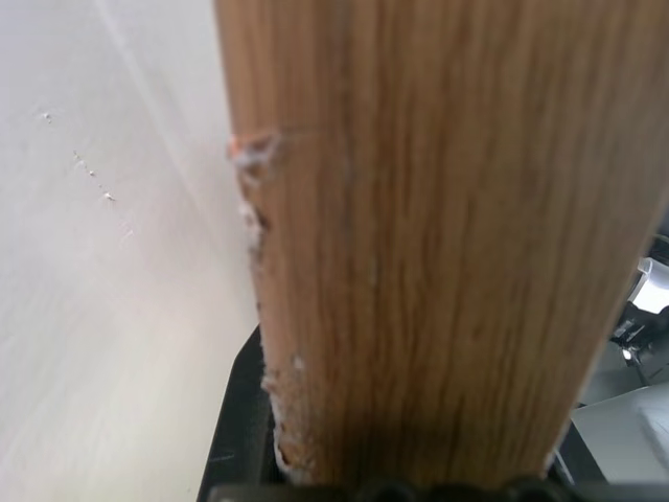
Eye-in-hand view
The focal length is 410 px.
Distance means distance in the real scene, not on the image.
How long would a straight line from the spot at (x=535, y=110) to the spot at (x=513, y=132) be?
Answer:
about 3mm
How long would a straight line from the spot at (x=539, y=297) to the spot at (x=493, y=195) be?
Answer:
about 15mm
How long would a straight line from the spot at (x=572, y=263) to the spot at (x=318, y=24) be?
Answer:
about 39mm
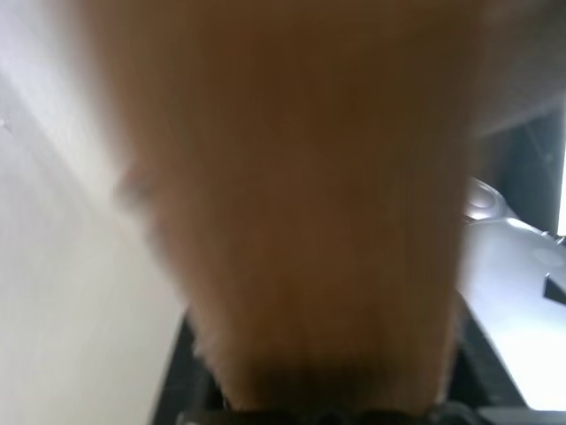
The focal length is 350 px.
How long would a straight line from the spot at (x=430, y=293) to the spot at (x=306, y=285) be?
Answer:
about 22mm
How long would a straight line from the spot at (x=135, y=51) to the spot at (x=255, y=373) be?
Answer:
about 66mm
How long would a straight line from the spot at (x=296, y=85) to the spot at (x=299, y=164) be?
Answer:
about 13mm
